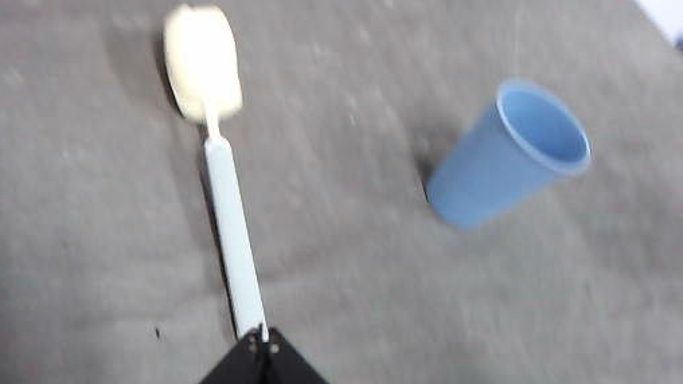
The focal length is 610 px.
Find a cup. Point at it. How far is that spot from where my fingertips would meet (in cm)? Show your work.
Where the fingertips would meet: at (262, 348), depth ≈ 13.3 cm
Cup: at (490, 153), depth ≈ 44.0 cm
Ahead = object depth − fingertip depth = 44.0 − 13.3 = 30.7 cm
Right of the fingertips ≈ 16.3 cm
Down from the fingertips ≈ -7.8 cm
Distance = √(ahead² + right² + down²) = √(30.7² + 16.3² + (-7.8)²) = 35.6 cm
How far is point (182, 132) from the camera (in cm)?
45.8
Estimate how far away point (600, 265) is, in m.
0.570
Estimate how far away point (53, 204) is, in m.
0.382
